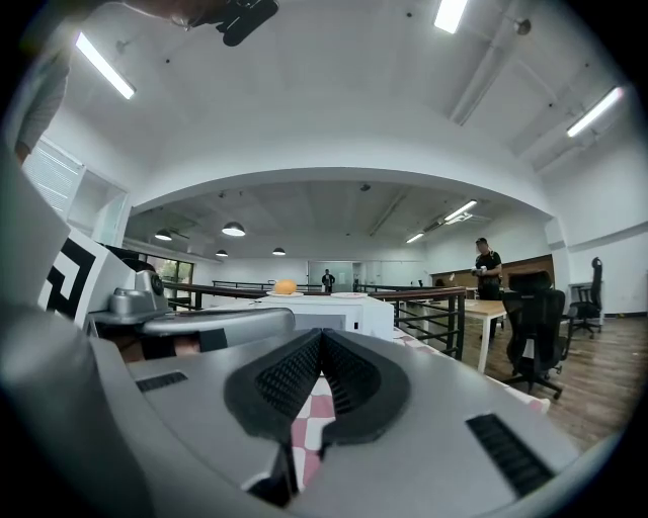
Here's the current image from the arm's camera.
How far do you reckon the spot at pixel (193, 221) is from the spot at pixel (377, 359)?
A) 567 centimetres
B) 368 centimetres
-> A) 567 centimetres
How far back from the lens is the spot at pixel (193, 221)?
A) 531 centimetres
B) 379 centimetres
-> B) 379 centimetres
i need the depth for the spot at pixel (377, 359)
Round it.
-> 7 centimetres
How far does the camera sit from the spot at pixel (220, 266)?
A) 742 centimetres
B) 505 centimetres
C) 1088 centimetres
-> B) 505 centimetres
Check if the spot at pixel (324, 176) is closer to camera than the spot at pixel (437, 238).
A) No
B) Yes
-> B) Yes
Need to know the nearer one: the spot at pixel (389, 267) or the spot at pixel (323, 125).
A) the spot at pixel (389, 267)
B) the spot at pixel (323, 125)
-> B) the spot at pixel (323, 125)
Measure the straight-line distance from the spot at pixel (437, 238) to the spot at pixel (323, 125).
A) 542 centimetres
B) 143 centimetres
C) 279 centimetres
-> A) 542 centimetres
